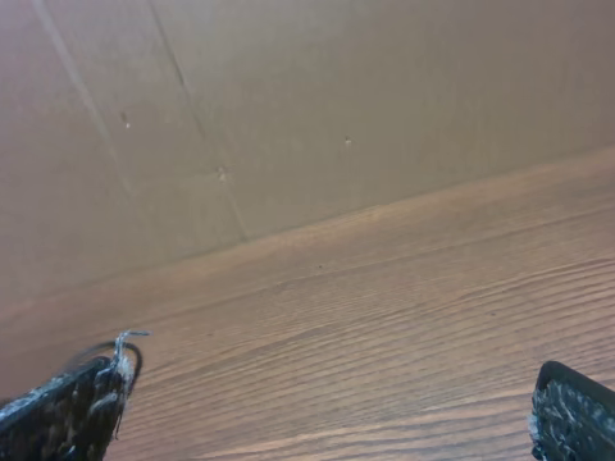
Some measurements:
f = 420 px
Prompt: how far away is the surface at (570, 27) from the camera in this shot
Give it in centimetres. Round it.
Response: 51 centimetres.

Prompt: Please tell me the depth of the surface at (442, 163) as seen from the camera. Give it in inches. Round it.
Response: 23 inches.

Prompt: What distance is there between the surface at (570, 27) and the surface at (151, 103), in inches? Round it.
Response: 22 inches.

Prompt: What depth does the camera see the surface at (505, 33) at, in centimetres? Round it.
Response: 52 centimetres.

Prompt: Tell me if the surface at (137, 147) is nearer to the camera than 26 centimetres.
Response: No.

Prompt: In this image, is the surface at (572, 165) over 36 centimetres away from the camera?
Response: Yes.

